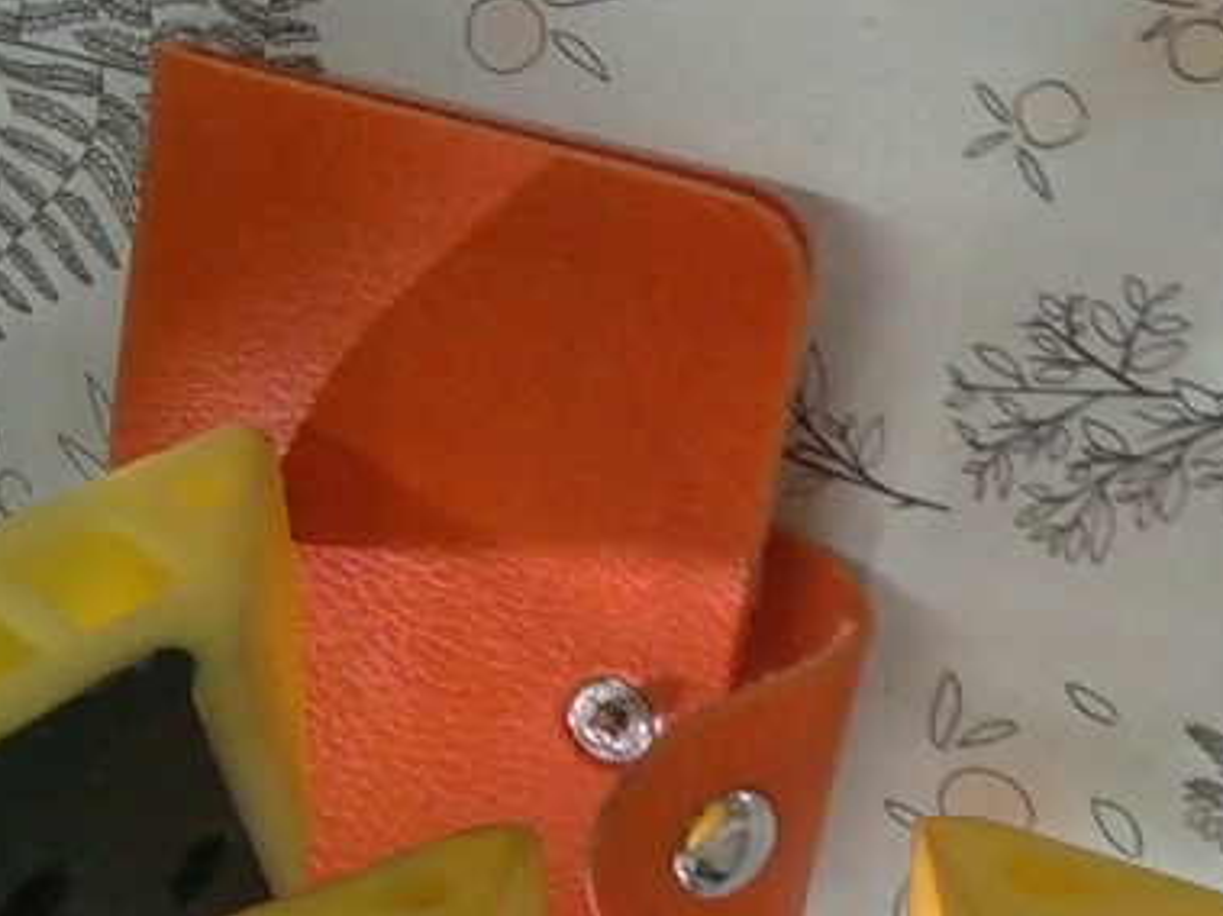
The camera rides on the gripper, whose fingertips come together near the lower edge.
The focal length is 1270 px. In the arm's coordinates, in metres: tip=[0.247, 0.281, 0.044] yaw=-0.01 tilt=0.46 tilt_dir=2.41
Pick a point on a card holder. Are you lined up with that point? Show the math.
Card holder: pixel (479, 372)
Spot straight below the gripper: (793, 789)
Error right in the picture ≈ -0.031 m
Error up in the picture ≈ 0.035 m
Picture right, in the arm's axes = (cos(yaw), sin(yaw)) = (cos(-0.01), sin(-0.01)) = (1.000, -0.010)
Picture up, in the arm's axes = (-sin(yaw), cos(yaw)) = (0.010, 1.000)
Move = error right × picture right + error up × picture up = -0.031 × (1.000, -0.010) + 0.035 × (0.010, 1.000) = (-0.031, 0.035) m
Target = tip + move = (0.247, 0.281) + (-0.031, 0.035) = (0.216, 0.316) m
Length of the move = √((-0.031)² + 0.035²) = 0.047 m
Lined up (within 0.02 m)? 0.047 ≥ 0.02, so no
